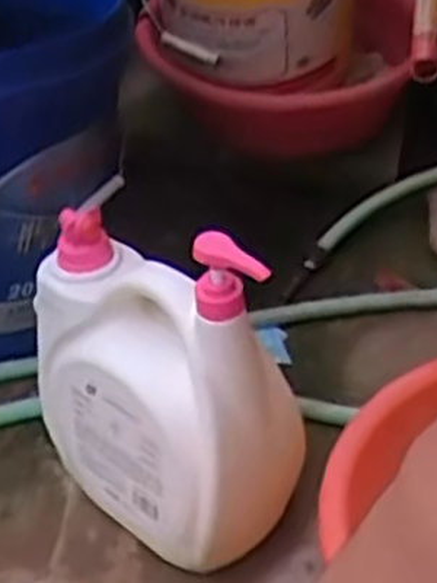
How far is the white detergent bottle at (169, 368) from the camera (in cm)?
82.8
